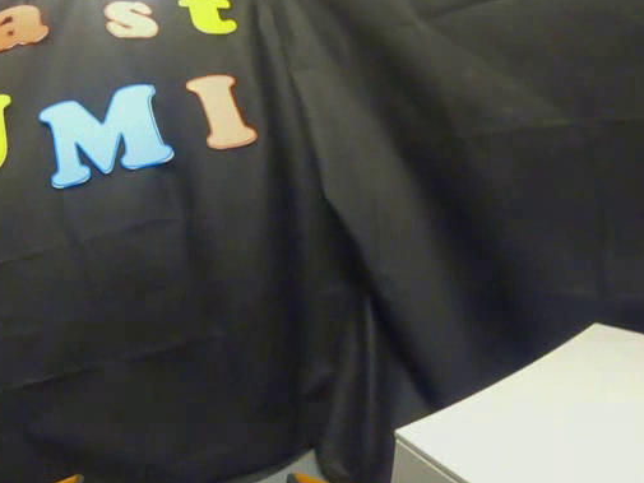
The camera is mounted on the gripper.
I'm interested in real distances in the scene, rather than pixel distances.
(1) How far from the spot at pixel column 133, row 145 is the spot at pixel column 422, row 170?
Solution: It's about 0.834 m.
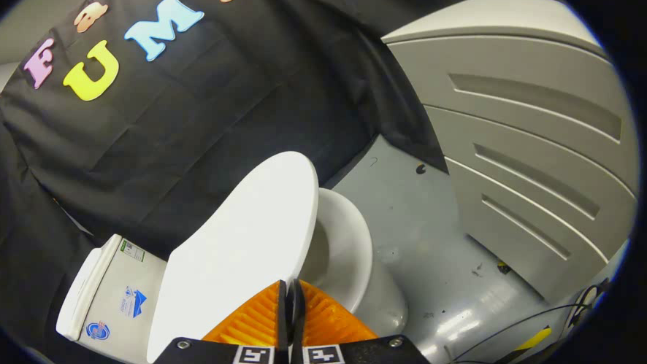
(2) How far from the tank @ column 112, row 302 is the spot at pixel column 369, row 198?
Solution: It's about 0.897 m.
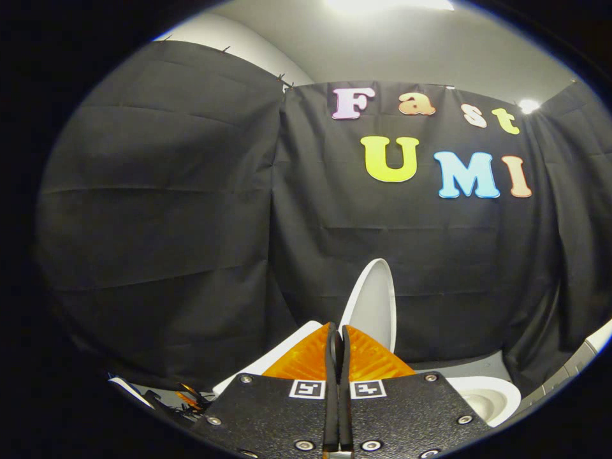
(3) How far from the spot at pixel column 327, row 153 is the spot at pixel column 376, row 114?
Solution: It's about 0.484 m.
